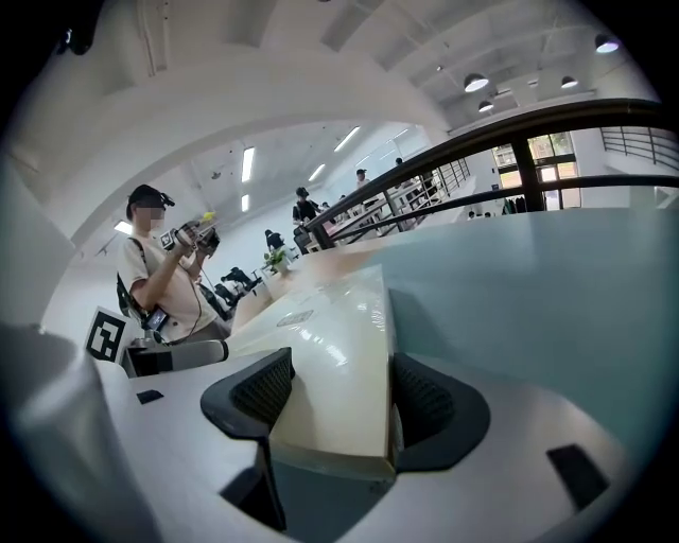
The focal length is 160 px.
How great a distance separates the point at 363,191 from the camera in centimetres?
73.0

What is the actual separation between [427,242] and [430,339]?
13.93 inches

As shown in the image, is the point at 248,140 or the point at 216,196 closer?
the point at 248,140

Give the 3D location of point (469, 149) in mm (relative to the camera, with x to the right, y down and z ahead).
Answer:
(380, -368, 326)

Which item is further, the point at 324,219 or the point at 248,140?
the point at 248,140

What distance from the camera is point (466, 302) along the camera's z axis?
20.0 cm

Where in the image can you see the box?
(329, 349)

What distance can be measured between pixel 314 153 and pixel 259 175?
1.99m

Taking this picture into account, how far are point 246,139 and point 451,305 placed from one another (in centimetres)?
448.6

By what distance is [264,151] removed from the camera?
11.031ft

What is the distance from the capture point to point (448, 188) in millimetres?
3454

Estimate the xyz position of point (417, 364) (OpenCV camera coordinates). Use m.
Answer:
(0.038, 0.045, 0.069)

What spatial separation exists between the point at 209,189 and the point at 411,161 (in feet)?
16.94

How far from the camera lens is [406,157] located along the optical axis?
3.99m

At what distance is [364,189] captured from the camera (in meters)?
0.72

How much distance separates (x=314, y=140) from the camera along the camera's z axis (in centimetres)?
401.5

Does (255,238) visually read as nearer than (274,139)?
No

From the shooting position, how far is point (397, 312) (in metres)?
0.27
